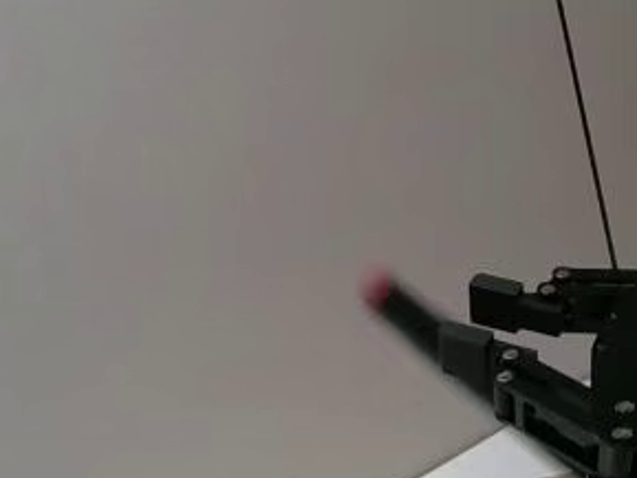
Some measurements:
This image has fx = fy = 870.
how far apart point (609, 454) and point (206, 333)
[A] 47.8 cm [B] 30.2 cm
B
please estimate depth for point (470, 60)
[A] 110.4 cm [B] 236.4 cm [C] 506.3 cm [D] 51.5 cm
D
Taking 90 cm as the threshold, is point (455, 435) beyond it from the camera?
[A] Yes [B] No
B
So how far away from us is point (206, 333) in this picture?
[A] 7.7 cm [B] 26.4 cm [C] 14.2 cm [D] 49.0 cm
D
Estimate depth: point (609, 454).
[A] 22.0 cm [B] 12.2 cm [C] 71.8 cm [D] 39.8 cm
A
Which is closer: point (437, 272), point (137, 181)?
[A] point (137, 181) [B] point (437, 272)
A
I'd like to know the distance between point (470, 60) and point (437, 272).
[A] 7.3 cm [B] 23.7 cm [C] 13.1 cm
C
